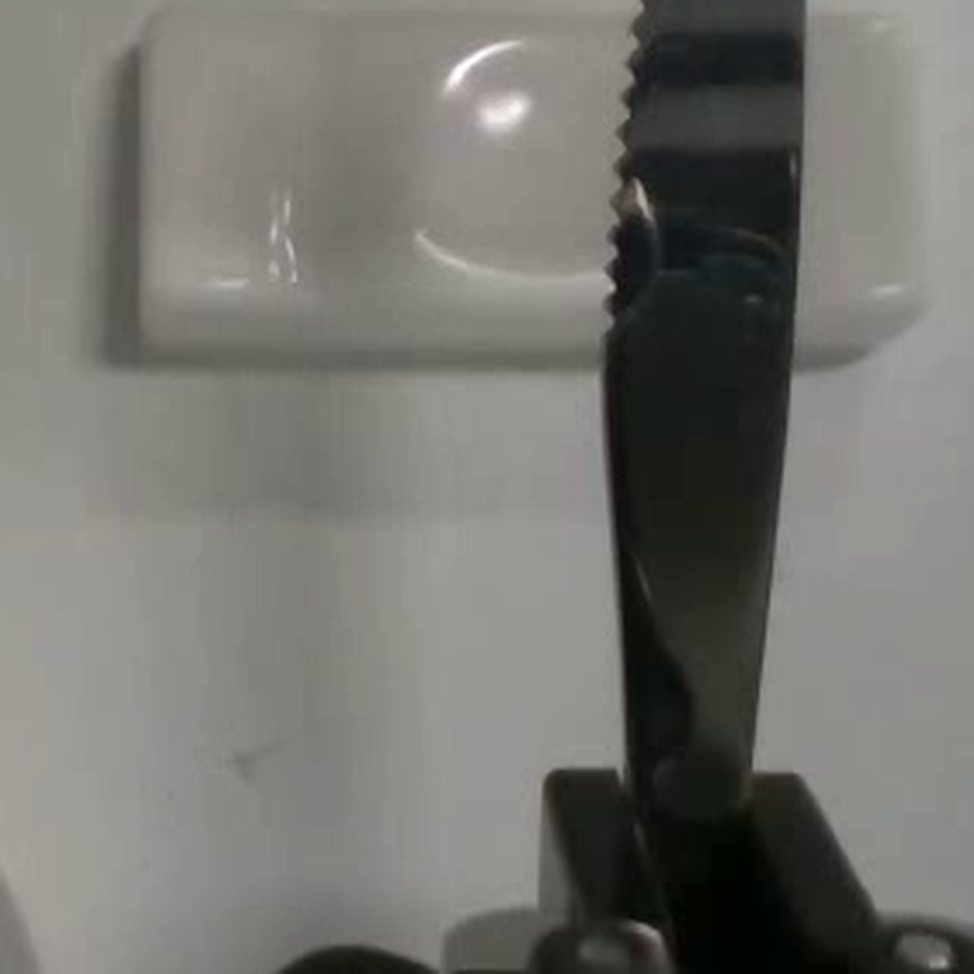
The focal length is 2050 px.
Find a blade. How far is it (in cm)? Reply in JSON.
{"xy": [699, 342], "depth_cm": 16.7}
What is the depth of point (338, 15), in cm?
25.9
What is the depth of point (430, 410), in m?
0.272
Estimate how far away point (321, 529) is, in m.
0.270
